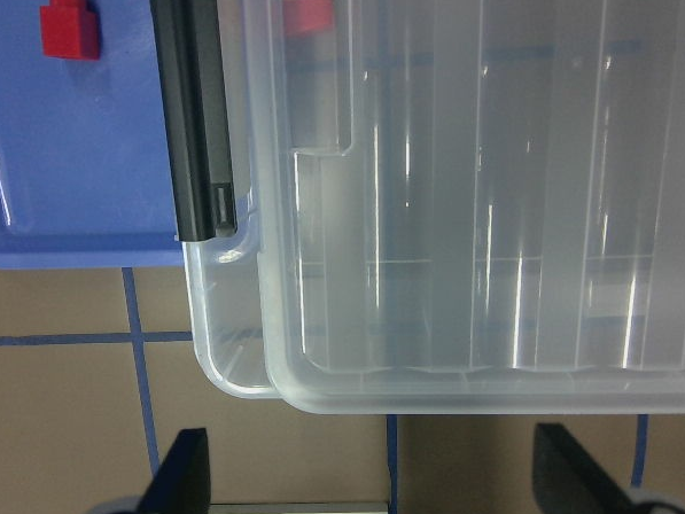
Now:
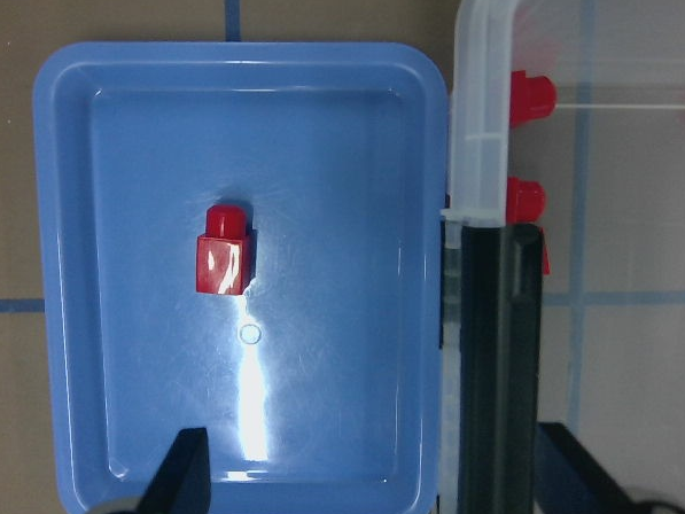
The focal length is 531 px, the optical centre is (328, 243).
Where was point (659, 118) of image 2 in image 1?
out of view
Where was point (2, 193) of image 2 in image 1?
out of view
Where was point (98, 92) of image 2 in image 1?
out of view
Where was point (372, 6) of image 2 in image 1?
out of view
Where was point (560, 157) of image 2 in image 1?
out of view
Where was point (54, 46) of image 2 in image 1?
out of view
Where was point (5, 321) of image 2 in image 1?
out of view
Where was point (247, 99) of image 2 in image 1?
out of view
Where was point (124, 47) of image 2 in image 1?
out of view
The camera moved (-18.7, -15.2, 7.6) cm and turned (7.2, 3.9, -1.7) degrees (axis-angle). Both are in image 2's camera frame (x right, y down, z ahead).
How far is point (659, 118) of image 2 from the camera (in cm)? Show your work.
In image 1: out of view, so can't triangulate
Depth: about 36.8 cm
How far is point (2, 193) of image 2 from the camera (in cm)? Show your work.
In image 1: out of view, so can't triangulate
Depth: about 35.5 cm
